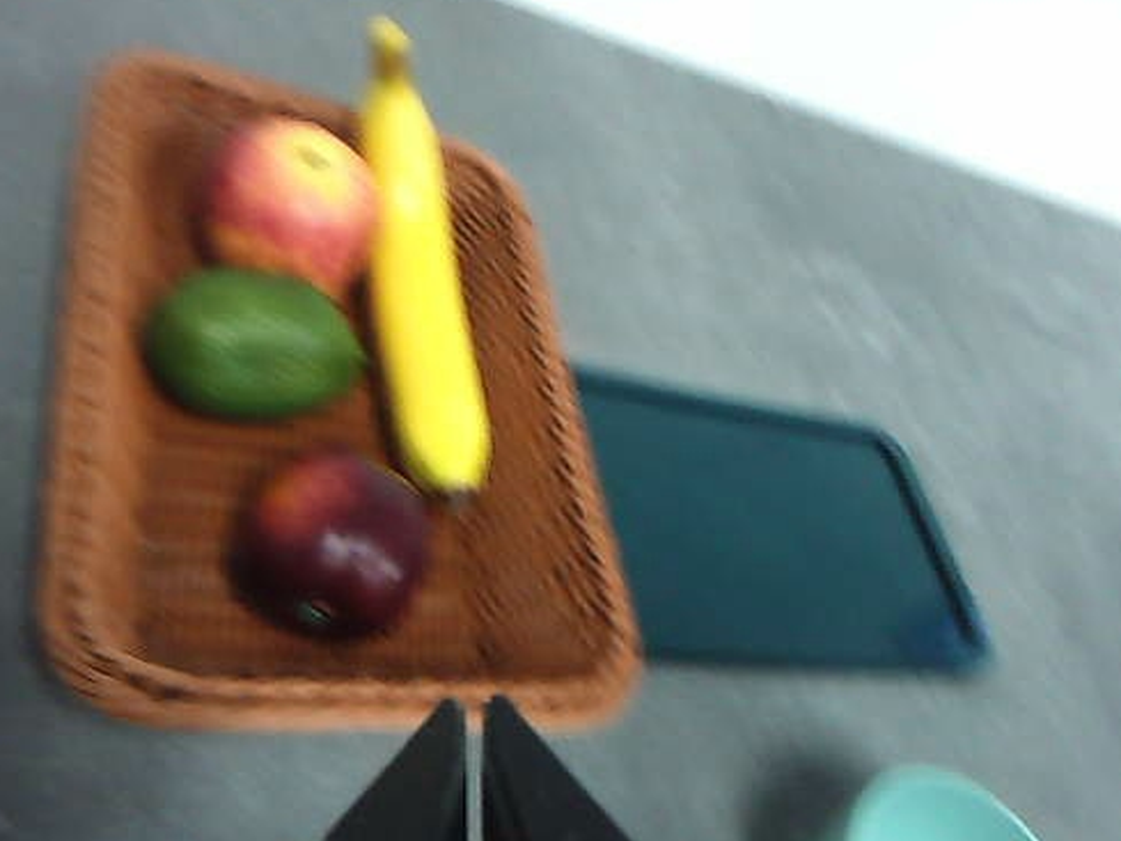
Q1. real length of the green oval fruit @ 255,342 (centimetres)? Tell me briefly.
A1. Roughly 8 centimetres.

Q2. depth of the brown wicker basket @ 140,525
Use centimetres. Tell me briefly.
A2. 36 centimetres, roughly.

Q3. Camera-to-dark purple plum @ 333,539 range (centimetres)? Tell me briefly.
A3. Roughly 34 centimetres.

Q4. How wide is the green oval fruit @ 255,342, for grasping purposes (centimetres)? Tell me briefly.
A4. About 5 centimetres.

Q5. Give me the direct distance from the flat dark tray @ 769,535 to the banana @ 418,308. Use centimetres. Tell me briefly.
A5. 22 centimetres

